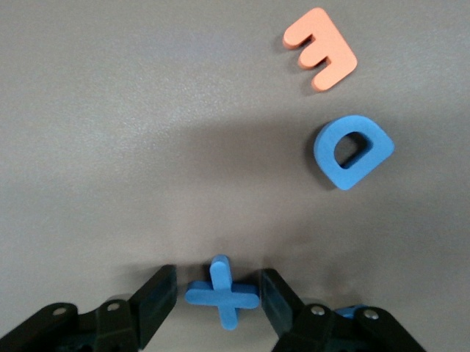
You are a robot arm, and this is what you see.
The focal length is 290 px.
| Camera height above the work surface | 5 inches |
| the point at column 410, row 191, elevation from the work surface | 0 inches |
